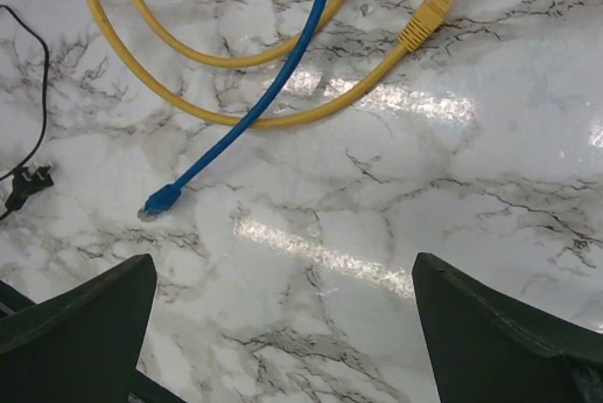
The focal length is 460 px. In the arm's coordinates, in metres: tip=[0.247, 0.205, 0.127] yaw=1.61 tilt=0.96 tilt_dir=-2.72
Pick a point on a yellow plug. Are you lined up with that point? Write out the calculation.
Yellow plug: at (430, 13)
Where the gripper would land if lowered straight down: (387, 237)
Gap right in the picture ≈ 0.028 m
Gap up in the picture ≈ 0.108 m
Picture right, in the arm's axes = (cos(yaw), sin(yaw)) = (cos(1.61), sin(1.61)) = (-0.039, 0.999)
Picture up, in the arm's axes = (-sin(yaw), cos(yaw)) = (-0.999, -0.039)
Move = gap right × picture right + gap up × picture up = 0.028 × (-0.039, 0.999) + 0.108 × (-0.999, -0.039) = (-0.109, 0.024) m
Goal = tip + move = (0.247, 0.205) + (-0.109, 0.024) = (0.138, 0.229) m
Distance to move = √((-0.109)² + 0.024²) = 0.112 m
Lined up (within 0.02 m)? 0.112 ≥ 0.02, so no
